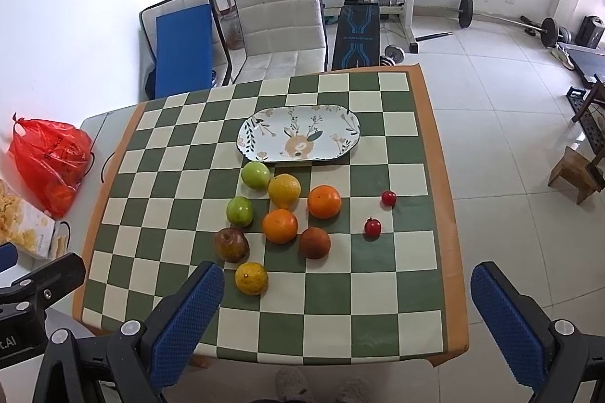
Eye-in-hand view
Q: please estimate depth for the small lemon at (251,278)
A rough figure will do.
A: about 45 centimeters
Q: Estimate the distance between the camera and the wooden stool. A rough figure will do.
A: about 120 centimeters
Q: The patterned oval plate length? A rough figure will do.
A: about 27 centimeters
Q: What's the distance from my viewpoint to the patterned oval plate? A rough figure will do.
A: about 65 centimeters
